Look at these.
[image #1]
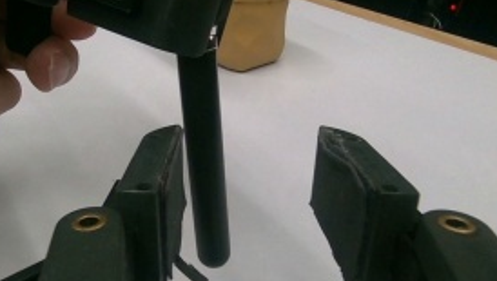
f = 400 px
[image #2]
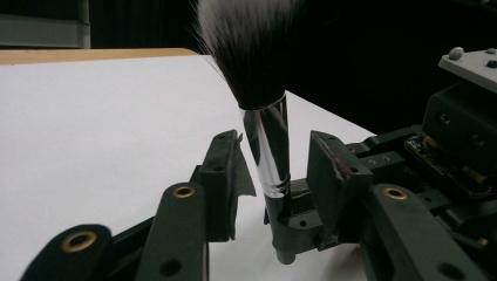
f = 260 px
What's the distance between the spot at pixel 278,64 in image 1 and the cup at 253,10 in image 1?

The 3D distance between the spot at pixel 278,64 in image 1 and the cup at 253,10 in image 1 comes to 6.0 centimeters.

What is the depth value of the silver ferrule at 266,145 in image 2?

From the lens, the silver ferrule at 266,145 in image 2 is about 8.7 centimeters away.

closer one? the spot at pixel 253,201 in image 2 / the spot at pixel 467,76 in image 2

The nearer to the camera, of the spot at pixel 253,201 in image 2 and the spot at pixel 467,76 in image 2, is the spot at pixel 467,76 in image 2.

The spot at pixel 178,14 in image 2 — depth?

Along the camera's viewing axis, the spot at pixel 178,14 in image 2 is 134.7 centimeters out.

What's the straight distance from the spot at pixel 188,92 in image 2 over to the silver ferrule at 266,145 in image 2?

The straight-line distance between the spot at pixel 188,92 in image 2 and the silver ferrule at 266,145 in image 2 is 33.0 centimeters.

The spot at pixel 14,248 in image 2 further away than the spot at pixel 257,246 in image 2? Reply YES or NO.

NO

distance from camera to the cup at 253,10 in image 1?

The estimated depth of the cup at 253,10 in image 1 from the camera is 30.9 centimeters.

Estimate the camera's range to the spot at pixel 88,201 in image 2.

The depth at the spot at pixel 88,201 in image 2 is 18.5 centimeters.

